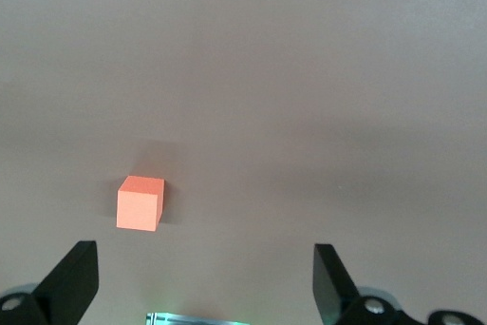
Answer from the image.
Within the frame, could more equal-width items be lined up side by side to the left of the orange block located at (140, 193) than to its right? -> no
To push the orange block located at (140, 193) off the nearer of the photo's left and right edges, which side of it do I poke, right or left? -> right
